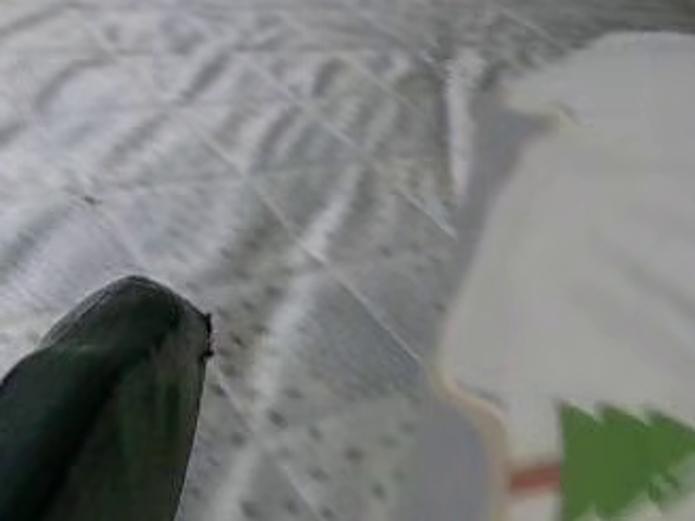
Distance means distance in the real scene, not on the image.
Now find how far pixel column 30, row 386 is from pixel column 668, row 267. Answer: 21.8 cm
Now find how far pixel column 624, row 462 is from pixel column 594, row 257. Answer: 8.5 cm
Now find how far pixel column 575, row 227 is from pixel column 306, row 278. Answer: 20.0 cm
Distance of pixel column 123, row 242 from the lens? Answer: 46.2 cm
